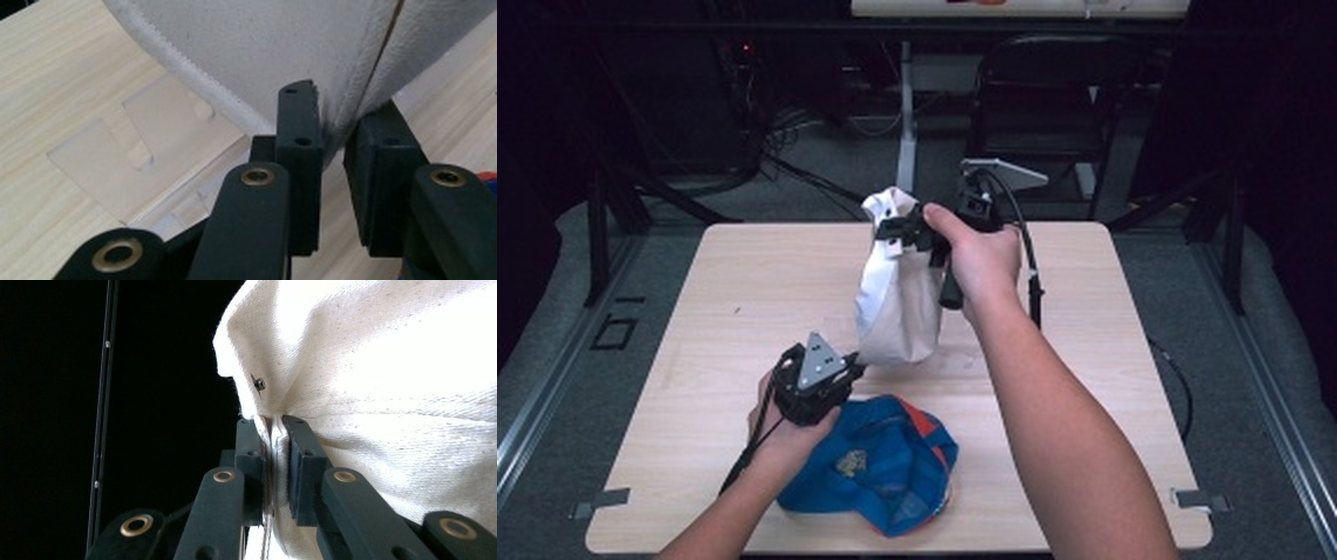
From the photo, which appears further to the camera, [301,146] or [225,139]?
[225,139]

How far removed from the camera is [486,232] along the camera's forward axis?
0.187 feet

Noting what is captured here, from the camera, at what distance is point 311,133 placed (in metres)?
0.087

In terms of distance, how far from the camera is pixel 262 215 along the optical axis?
6.6 centimetres

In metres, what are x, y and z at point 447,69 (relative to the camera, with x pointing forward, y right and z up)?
(0.231, 0.121, 0.042)

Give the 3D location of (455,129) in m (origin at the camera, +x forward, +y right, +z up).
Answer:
(0.209, 0.113, 0.005)

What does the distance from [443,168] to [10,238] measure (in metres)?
0.244

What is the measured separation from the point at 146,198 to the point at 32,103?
146 millimetres

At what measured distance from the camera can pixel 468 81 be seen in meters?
0.225

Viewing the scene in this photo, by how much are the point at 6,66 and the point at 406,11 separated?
1.173 feet

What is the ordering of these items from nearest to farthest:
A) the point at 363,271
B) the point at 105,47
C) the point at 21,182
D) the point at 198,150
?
1. the point at 363,271
2. the point at 198,150
3. the point at 21,182
4. the point at 105,47

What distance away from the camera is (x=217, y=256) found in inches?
2.29

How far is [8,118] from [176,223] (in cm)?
17.0

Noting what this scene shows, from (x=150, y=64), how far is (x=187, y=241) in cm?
25.7

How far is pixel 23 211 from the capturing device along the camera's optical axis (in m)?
0.255

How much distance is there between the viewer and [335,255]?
0.189 meters

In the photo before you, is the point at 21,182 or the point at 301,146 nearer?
the point at 301,146

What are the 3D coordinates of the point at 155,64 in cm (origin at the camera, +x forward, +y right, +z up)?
(30.7, -6.7, 5.6)

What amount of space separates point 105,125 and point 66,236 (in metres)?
0.085

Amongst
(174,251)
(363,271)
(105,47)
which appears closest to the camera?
(174,251)

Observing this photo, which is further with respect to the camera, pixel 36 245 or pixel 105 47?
pixel 105 47

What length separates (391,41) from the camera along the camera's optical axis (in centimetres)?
8.1

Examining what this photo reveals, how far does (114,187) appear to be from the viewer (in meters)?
0.208
